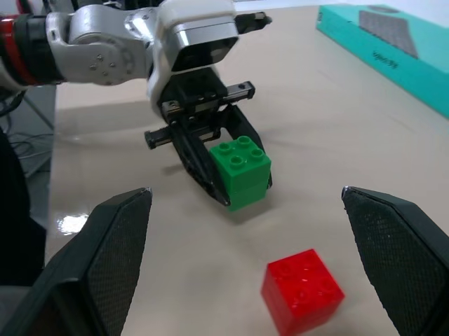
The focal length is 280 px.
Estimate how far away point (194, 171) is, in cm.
20.2
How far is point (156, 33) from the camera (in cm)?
16.9
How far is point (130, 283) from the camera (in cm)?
7.7
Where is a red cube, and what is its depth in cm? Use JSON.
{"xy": [303, 290], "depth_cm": 14.4}
